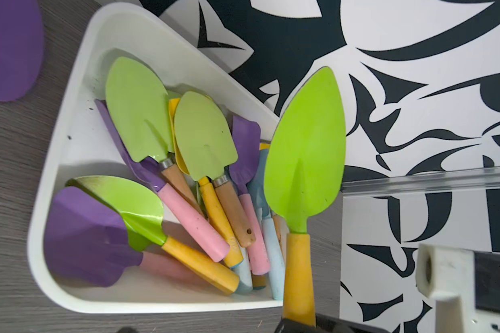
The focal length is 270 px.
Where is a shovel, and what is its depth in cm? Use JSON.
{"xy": [305, 162], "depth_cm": 19.7}
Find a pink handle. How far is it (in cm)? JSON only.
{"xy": [192, 220], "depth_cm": 29.0}
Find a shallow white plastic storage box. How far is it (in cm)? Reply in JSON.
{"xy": [125, 31], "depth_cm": 25.1}
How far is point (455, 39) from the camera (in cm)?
33.2
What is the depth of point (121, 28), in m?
0.246
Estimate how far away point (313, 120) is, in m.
0.191
